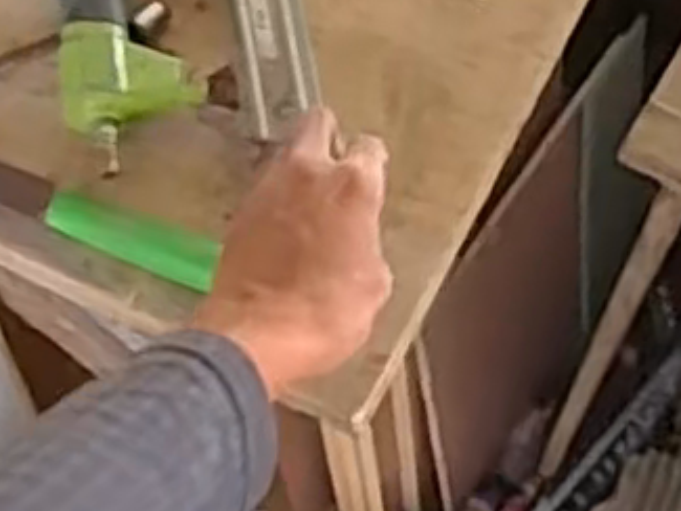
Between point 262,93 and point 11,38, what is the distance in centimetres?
15.0

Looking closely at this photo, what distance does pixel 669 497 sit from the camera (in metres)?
1.04

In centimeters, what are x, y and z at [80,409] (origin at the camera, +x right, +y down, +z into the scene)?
(-9.2, 5.5, 49.3)

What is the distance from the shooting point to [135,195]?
73.2 cm

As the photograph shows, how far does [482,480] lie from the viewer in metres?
1.47

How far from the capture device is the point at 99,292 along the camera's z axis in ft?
2.33

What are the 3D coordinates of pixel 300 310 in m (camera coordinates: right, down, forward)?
(-0.017, 0.023, 0.583)

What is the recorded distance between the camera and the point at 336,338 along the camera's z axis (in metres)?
0.59

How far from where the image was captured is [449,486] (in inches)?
55.98

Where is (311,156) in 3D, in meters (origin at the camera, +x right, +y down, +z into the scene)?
(-0.013, -0.044, 0.616)

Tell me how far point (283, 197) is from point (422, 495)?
85.4cm

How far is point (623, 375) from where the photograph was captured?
1480 millimetres

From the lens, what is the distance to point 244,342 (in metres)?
0.56

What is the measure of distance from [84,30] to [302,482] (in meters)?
0.78

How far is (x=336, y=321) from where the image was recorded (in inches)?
23.22

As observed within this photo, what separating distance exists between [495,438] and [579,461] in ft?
0.31
